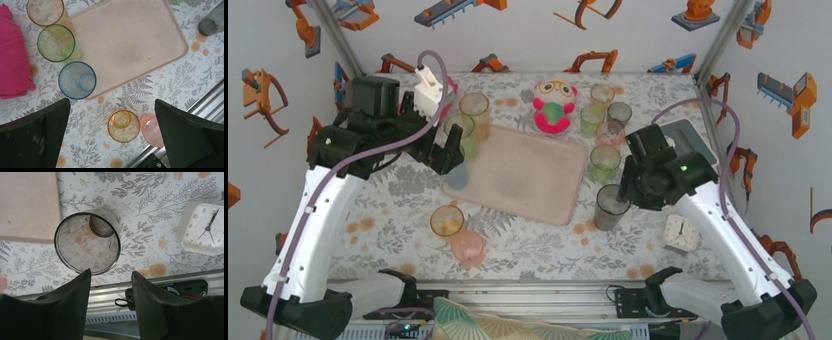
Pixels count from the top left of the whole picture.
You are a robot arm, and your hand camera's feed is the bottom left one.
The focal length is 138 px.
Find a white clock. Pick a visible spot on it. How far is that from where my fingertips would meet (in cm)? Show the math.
Where the fingertips would meet: pixel (111, 273), depth ≈ 14.9 cm
White clock: pixel (202, 228), depth ≈ 25.0 cm
Forward = object depth - fingertip depth = 25.0 - 14.9 = 10.1 cm
Right of the fingertips ≈ 16.6 cm
Down from the fingertips ≈ -6.9 cm
Total distance = √(forward² + right² + down²) = √(10.1² + 16.6² + (-6.9)²) = 20.6 cm
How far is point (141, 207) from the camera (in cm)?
27.2
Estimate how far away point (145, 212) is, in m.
0.276
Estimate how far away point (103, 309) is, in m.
0.405
